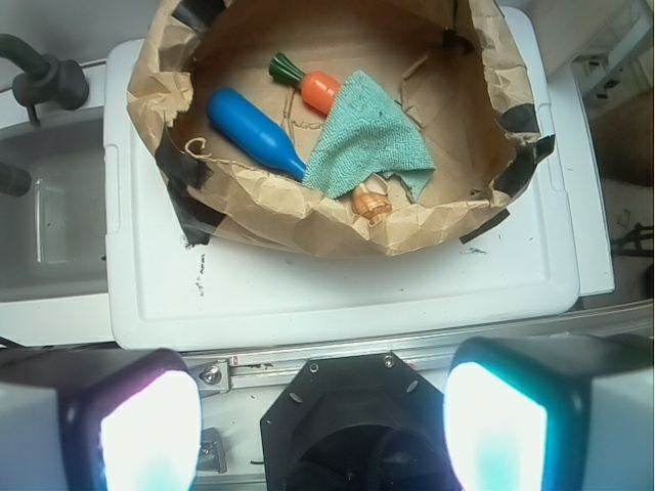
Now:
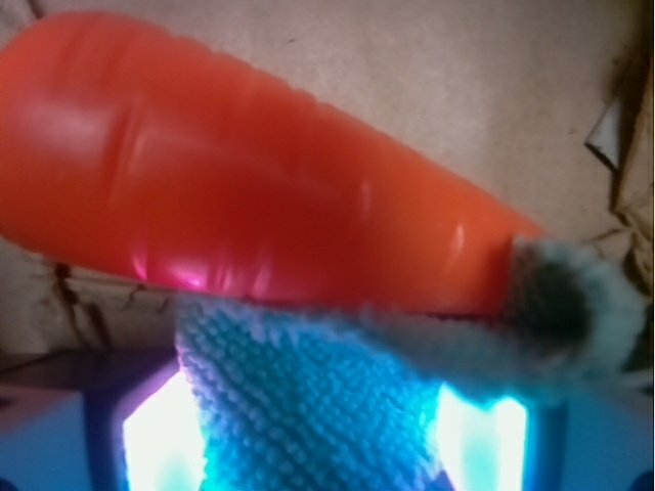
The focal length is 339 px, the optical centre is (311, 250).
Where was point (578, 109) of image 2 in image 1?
[392, 94]
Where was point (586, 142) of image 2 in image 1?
[394, 101]
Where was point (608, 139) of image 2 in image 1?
[399, 99]
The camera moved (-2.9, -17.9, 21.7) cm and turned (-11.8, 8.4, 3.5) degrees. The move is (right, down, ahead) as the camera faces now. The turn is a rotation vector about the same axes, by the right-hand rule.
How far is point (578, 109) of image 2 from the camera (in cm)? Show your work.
In image 1: (392, 94)
Lens distortion: too large to triangulate
Depth by eye ≈ 5.8 cm
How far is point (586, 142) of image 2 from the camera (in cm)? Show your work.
In image 1: (394, 101)
Lens distortion: too large to triangulate
Depth by eye ≈ 6.0 cm
